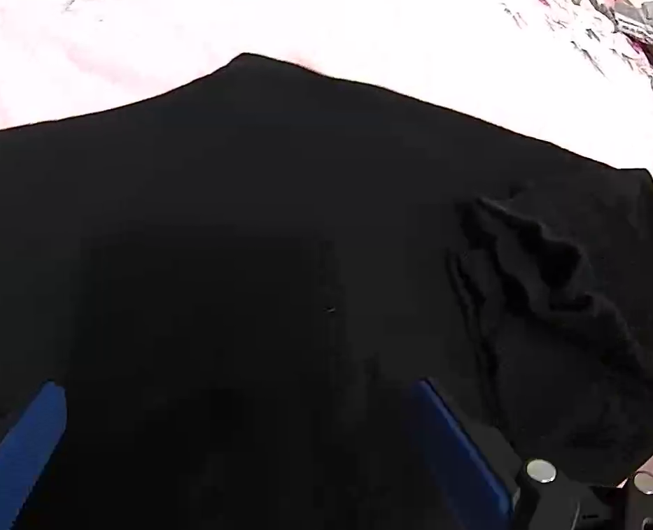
Distance of the point at (x=255, y=221) from the lens? I need it in centimeters. Round it. 17 cm
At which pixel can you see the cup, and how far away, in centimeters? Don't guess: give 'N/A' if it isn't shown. N/A
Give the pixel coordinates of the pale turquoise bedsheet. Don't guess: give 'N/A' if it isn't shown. N/A
Locate a pink floral bedsheet with one point. Don't guess: give 'N/A' if it isn't shown. (x=164, y=10)
